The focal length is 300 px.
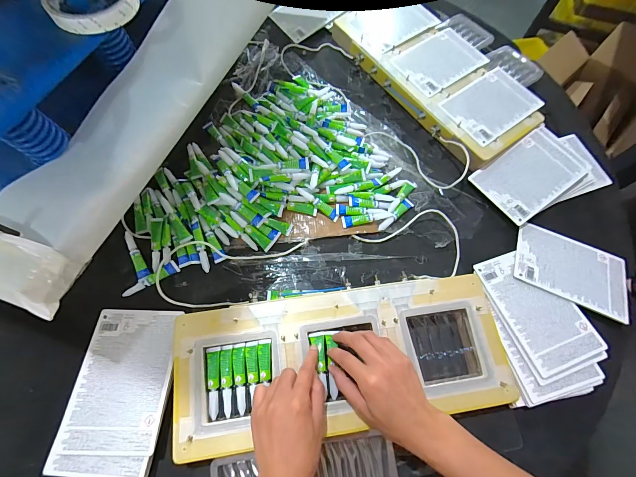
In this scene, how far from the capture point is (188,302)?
44.7 centimetres

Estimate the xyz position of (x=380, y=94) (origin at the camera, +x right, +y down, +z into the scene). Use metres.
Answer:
(0.125, -0.289, 0.608)

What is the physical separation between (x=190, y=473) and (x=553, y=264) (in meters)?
0.590

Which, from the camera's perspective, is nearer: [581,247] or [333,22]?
[581,247]

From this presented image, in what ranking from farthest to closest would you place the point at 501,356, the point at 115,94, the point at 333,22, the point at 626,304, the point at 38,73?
1. the point at 333,22
2. the point at 626,304
3. the point at 501,356
4. the point at 115,94
5. the point at 38,73

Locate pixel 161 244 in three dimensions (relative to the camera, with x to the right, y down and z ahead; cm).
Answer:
(-23.6, 0.9, 46.0)

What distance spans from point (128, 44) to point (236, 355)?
1.353 ft

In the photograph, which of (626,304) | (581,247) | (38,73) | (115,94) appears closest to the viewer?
(38,73)

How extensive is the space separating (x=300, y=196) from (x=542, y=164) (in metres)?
0.428

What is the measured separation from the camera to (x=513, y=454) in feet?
1.305

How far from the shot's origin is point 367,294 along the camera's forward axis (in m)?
0.422

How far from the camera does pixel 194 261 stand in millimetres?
460

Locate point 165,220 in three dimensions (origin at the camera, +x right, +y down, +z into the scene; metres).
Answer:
(-0.234, -0.028, 0.465)

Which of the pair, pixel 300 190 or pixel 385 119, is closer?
pixel 300 190

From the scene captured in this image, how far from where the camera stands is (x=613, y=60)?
1.190 meters

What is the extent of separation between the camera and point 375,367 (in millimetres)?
332

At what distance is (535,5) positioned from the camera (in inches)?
72.16

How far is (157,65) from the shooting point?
374mm

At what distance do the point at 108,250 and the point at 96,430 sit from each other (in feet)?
0.768

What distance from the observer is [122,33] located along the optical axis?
36.3cm

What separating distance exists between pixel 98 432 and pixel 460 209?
1.963ft

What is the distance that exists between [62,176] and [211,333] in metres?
0.245

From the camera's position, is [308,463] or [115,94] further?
[115,94]
